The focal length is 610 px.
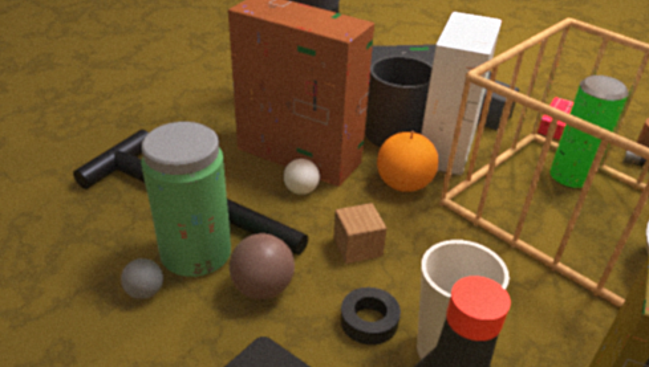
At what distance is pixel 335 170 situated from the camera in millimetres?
746

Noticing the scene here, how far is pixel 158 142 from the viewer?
56.1 centimetres

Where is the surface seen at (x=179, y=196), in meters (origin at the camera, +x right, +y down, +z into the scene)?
(-0.133, 0.013, 0.557)

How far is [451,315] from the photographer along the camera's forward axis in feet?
1.034

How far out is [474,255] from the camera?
0.528 m

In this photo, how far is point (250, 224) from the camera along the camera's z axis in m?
0.668

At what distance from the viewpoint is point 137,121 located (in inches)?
33.97

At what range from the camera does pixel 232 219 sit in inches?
26.72

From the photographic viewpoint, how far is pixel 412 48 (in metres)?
1.019

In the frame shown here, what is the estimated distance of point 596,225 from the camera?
717mm
